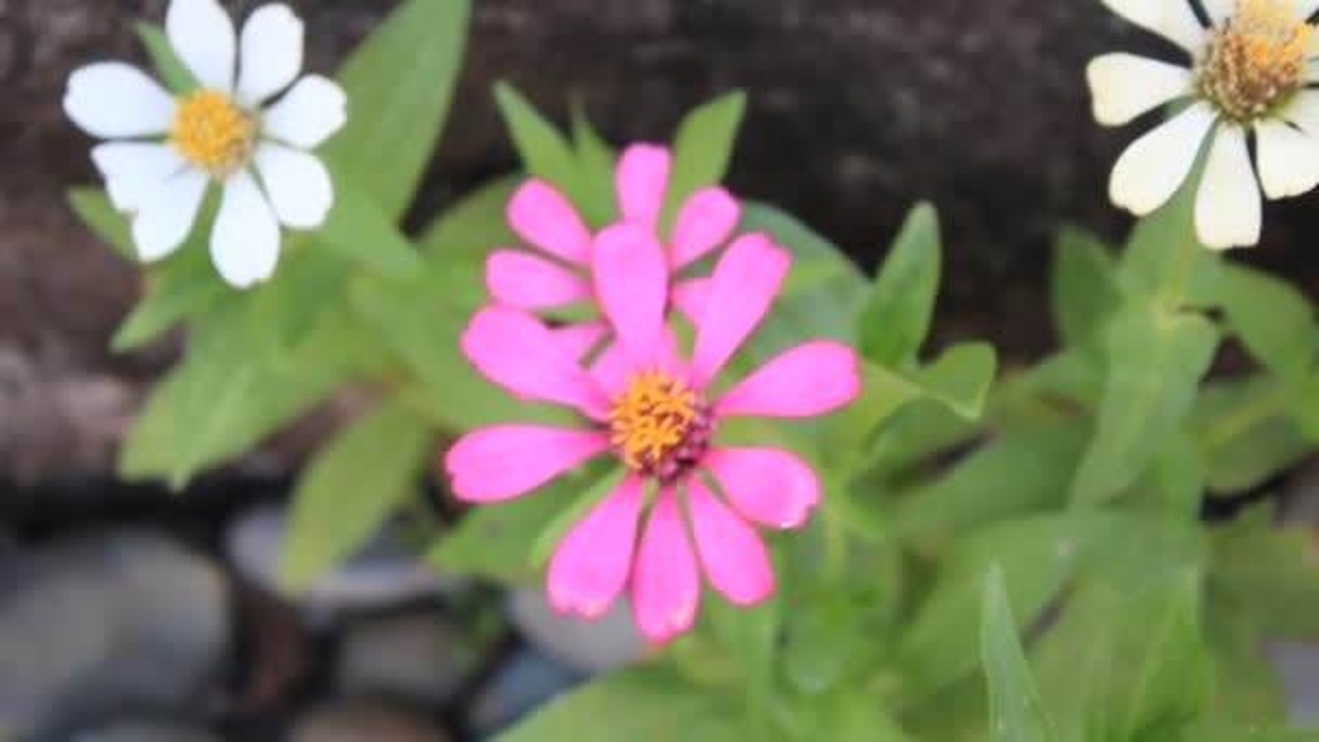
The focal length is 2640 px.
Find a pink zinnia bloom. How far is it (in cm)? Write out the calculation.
Pixel: (654, 432)
Endpoints: (641, 628), (654, 237)
Size in pixels = √((654 - 641)² + (628 - 237)²) = 391 px
Physical size ≈ 5.3 cm
Depth = focal length × physical size / size in pixels = 2640 × 5.3 / 391 = 35.8 cm
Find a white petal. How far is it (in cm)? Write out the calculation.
Pixel: (1228, 194)
Endpoints: (1228, 126), (1228, 246)
Size in pixels = 246 - 126 = 120 px
Physical size ≈ 1.6 cm
Depth = focal length × physical size / size in pixels = 2640 × 1.6 / 120 = 35.2 cm
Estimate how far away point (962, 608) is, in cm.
43.0
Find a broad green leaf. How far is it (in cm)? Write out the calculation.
Pixel: (1142, 395)
Endpoints: (1092, 504), (1181, 315)
Size in pixels = √((1181 - 1092)² + (504 - 315)²) = 209 px
Physical size ≈ 3.2 cm
Depth = focal length × physical size / size in pixels = 2640 × 3.2 / 209 = 40.4 cm
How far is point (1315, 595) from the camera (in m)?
0.45
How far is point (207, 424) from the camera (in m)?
0.44
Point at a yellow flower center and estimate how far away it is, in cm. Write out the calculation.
Pixel: (658, 424)
Endpoints: (632, 374), (684, 469)
Size in pixels = √((684 - 632)² + (469 - 374)²) = 108 px
Physical size ≈ 1.5 cm
Depth = focal length × physical size / size in pixels = 2640 × 1.5 / 108 = 36.7 cm
